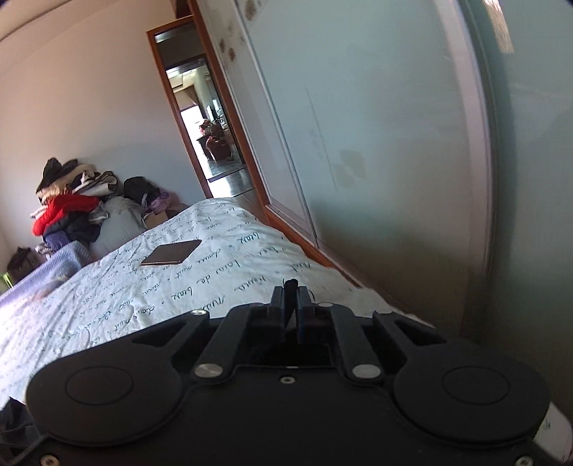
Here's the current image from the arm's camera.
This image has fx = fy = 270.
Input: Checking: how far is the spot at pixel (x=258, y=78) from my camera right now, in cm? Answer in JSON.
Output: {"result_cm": 80.3}
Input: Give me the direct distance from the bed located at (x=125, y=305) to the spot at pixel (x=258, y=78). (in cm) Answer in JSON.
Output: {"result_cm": 80.0}
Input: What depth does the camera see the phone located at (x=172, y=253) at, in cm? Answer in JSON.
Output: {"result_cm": 50.1}
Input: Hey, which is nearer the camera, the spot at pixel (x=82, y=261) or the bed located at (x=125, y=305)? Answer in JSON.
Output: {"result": "bed located at (x=125, y=305)"}
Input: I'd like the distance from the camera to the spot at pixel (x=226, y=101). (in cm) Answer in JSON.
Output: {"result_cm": 140.0}
